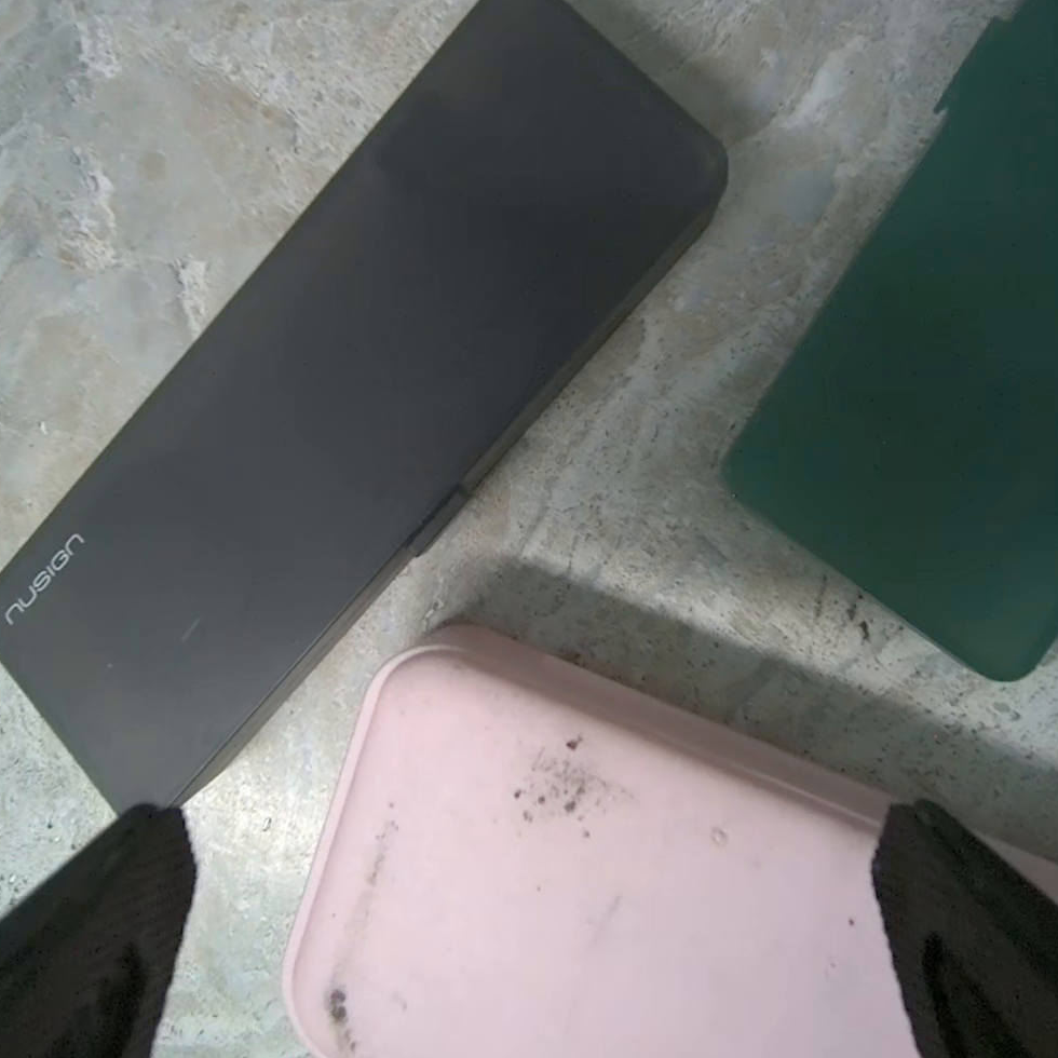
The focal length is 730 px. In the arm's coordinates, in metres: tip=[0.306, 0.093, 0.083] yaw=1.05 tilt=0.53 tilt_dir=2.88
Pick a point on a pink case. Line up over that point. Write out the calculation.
Pink case: at (588, 890)
Going straight down, the gripper lands at: (552, 710)
Error right in the picture: about 0.007 m
Error up in the picture: about -0.033 m
Picture right, in the arm's axes = (cos(yaw), sin(yaw)) = (cos(1.05), sin(1.05)) = (0.498, 0.867)
Picture up, in the arm's axes = (-sin(yaw), cos(yaw)) = (-0.867, 0.498)
Move = error right * picture right + error up * picture up = 0.007 * (0.498, 0.867) + (-0.033) * (-0.867, 0.498) = (0.032, -0.010) m
Target = tip + move = (0.306, 0.093) + (0.032, -0.010) = (0.338, 0.083) m
Length of the move = sqrt(0.032^2 + (-0.010)^2) = 0.034 m
Lined up to begin with (within 0.02 m)? 0.034 >= 0.02, so no
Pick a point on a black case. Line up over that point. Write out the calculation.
Black case: at (352, 372)
Going straight down, the gripper lands at: (552, 710)
Error right in the picture: about -0.047 m
Error up in the picture: about 0.066 m
Picture right, in the arm's axes = (cos(yaw), sin(yaw)) = (cos(1.05), sin(1.05)) = (0.498, 0.867)
Picture up, in the arm's axes = (-sin(yaw), cos(yaw)) = (-0.867, 0.498)
Move = error right * picture right + error up * picture up = -0.047 * (0.498, 0.867) + 0.066 * (-0.867, 0.498) = (-0.081, -0.008) m
Target = tip + move = (0.306, 0.093) + (-0.081, -0.008) = (0.225, 0.085) m
Length of the move = sqrt((-0.081)^2 + (-0.008)^2) = 0.081 m
Lined up to begin with (within 0.02 m)? 0.081 >= 0.02, so no
